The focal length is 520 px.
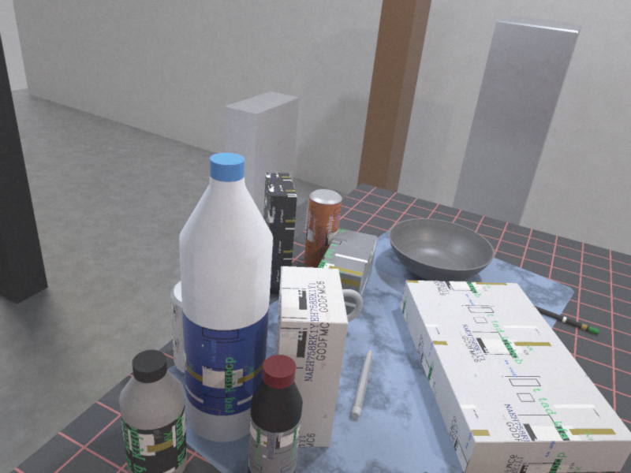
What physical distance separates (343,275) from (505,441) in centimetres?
31.1

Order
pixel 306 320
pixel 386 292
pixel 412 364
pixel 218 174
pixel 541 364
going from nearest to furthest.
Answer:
pixel 218 174, pixel 306 320, pixel 541 364, pixel 412 364, pixel 386 292

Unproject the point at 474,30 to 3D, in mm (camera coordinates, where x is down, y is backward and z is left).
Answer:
(-1065, -2677, -821)

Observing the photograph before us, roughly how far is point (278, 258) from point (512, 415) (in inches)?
15.19

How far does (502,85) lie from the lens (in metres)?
1.606

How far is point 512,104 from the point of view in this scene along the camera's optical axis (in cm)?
161.5

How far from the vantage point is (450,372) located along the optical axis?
0.622 metres

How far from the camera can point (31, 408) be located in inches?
66.32

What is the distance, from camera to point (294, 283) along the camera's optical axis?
54.2 centimetres

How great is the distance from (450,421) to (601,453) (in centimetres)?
15.9

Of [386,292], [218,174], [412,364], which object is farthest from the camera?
[386,292]

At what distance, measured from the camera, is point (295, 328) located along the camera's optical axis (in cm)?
49.1

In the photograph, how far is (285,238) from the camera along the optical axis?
2.538 feet

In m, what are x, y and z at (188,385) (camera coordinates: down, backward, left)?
(0.159, -0.550, 0.134)

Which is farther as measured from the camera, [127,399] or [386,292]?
[386,292]

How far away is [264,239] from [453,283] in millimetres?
417

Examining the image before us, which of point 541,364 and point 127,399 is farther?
point 541,364

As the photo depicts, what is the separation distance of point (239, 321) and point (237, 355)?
42 mm

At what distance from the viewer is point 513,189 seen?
1.716 m

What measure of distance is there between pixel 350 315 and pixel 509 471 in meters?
0.279

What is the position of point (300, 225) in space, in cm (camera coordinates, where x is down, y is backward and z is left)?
(-5.3, -259.6, 7.7)

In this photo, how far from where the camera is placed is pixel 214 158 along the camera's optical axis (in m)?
0.454

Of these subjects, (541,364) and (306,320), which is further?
(541,364)
